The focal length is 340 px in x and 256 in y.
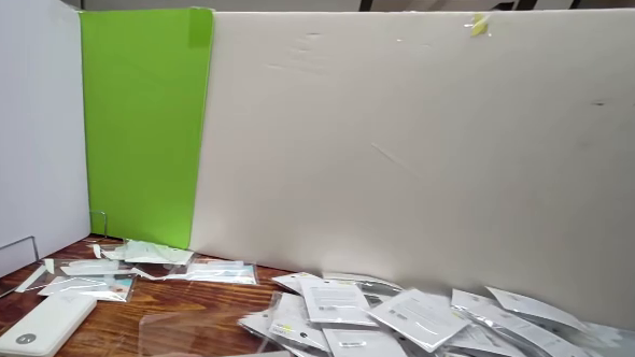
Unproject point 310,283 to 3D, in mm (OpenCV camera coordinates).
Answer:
(-9, 224, 541)

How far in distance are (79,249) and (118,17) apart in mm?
596

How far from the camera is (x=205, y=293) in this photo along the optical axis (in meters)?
0.518

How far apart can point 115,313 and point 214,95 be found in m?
0.521

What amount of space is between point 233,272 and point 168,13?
24.51 inches

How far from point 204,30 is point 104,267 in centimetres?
57.4

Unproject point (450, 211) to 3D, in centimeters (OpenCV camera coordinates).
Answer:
(21.7, 8.3, 68.1)

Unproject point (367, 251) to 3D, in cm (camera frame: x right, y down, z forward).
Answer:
(9.1, 18.8, 68.5)

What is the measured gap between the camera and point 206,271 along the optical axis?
0.605m

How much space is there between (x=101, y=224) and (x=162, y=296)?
34.1 centimetres

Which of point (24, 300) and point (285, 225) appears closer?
point (24, 300)

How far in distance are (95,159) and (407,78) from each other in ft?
2.021

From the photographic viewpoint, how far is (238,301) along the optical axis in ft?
1.674

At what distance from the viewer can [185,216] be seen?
2.220 feet

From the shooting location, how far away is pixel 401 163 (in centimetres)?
66.5

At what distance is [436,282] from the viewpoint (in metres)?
0.697

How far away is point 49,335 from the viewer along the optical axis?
0.290 metres

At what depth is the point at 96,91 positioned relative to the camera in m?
0.626

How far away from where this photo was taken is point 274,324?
41.3 centimetres
